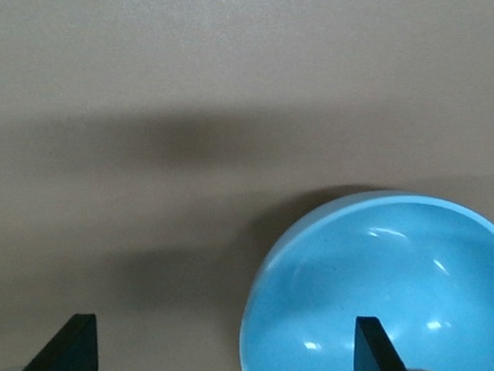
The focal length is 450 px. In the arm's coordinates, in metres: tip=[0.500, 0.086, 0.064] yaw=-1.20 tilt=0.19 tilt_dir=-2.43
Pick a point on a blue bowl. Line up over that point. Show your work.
Blue bowl: at (419, 263)
Where the gripper would land: (227, 242)
Error right in the image ≈ 0.099 m
Error up in the image ≈ -0.011 m
Image right, in the arm's axes = (cos(yaw), sin(yaw)) = (cos(-1.20), sin(-1.20)) = (0.362, -0.932)
Image up, in the arm's axes = (-sin(yaw), cos(yaw)) = (0.932, 0.362)
Move = error right * image right + error up * image up = 0.099 * (0.362, -0.932) + (-0.011) * (0.932, 0.362) = (0.026, -0.096) m
New position = tip + move = (0.500, 0.086) + (0.026, -0.096) = (0.526, -0.010) m
Distance to move = sqrt(0.026^2 + (-0.096)^2) = 0.099 m
Lined up before the move (within 0.02 m)? 0.099 >= 0.02, so no
